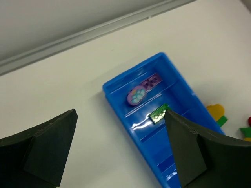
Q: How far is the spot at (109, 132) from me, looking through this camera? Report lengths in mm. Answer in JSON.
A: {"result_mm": 432}
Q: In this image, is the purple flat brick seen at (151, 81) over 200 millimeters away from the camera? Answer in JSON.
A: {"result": true}
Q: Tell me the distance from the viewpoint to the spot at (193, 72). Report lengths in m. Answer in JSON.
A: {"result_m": 0.512}
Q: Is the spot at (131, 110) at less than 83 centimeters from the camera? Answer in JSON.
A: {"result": true}
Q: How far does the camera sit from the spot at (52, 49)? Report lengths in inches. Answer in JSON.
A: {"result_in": 19.3}
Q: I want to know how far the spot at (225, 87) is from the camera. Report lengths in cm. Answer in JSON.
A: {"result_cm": 51.0}
